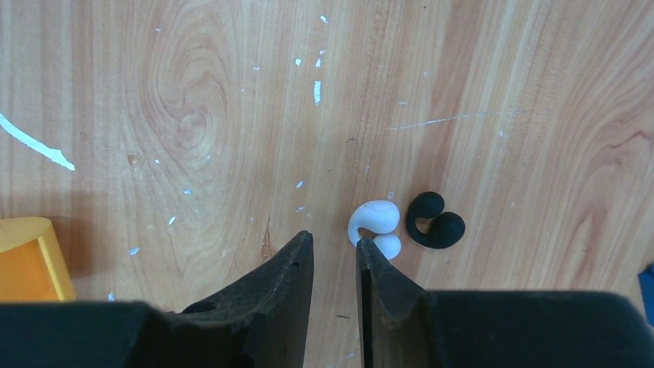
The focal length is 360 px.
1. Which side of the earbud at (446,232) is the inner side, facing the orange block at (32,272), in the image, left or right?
left
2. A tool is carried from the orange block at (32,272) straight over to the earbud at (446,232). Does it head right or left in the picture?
right
